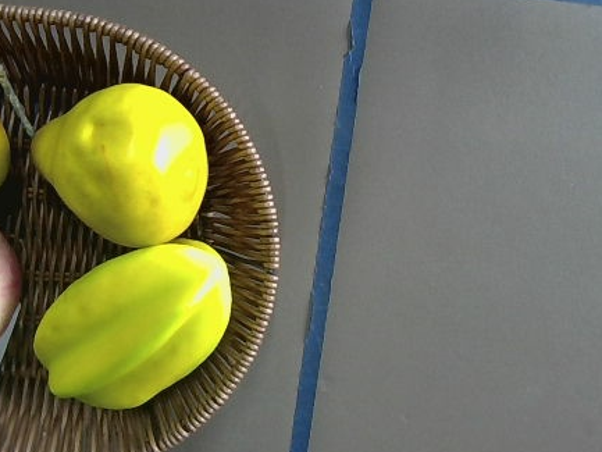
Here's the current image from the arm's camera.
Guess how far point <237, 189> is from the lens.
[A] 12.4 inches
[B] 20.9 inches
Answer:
[A]
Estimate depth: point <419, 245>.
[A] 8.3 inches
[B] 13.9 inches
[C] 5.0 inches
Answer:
[B]
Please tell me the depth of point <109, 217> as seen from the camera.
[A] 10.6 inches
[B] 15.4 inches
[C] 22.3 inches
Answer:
[A]
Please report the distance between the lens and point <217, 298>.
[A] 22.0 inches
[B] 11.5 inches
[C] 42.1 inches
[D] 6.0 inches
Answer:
[B]
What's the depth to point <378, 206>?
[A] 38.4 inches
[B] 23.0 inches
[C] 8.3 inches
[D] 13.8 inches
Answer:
[D]
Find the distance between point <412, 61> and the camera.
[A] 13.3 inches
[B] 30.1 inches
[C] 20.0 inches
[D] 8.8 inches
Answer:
[A]
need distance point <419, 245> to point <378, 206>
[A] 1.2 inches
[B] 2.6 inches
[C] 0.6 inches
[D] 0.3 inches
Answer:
[A]
